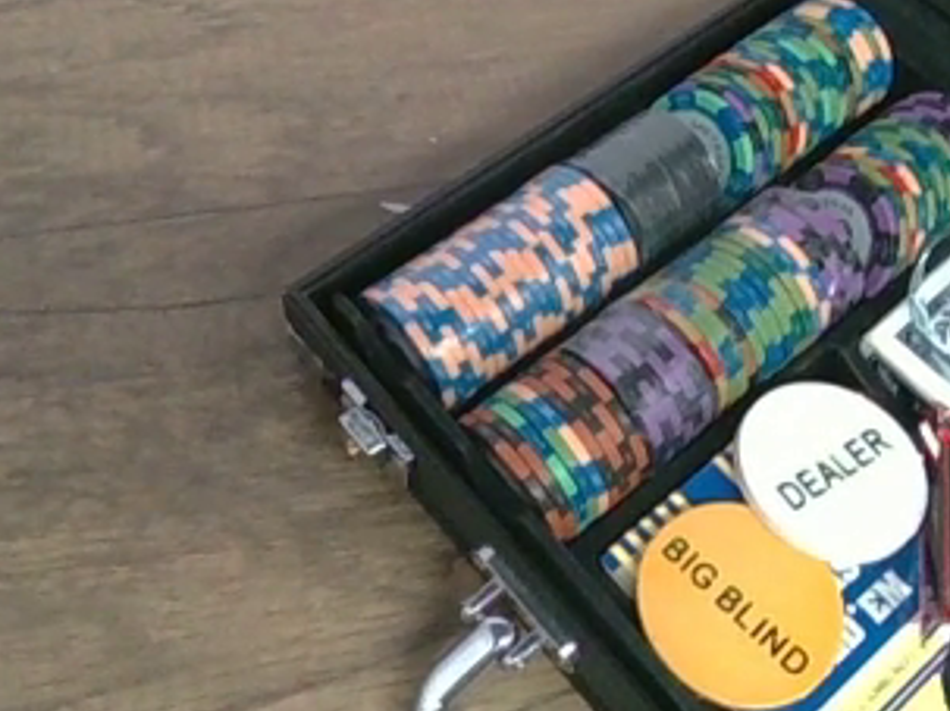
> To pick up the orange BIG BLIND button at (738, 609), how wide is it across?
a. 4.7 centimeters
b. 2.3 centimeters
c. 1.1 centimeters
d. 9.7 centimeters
a
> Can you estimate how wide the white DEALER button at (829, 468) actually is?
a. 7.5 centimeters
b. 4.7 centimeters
b
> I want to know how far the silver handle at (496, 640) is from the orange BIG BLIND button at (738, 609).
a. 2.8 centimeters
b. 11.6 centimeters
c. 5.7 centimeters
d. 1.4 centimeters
c
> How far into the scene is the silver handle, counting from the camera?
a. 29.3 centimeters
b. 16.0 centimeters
a
